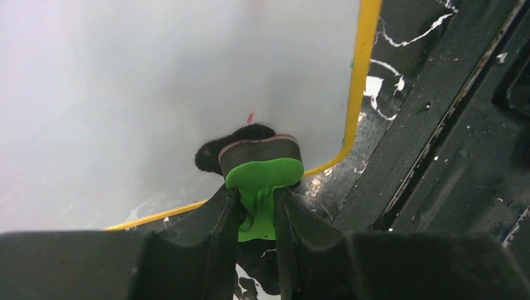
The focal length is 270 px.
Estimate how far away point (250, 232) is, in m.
0.137
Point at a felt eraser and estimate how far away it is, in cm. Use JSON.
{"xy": [259, 156], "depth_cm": 12.1}
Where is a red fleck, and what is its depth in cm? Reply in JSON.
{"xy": [250, 117], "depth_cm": 12.2}
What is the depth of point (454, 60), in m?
0.165
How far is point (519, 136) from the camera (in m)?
0.165
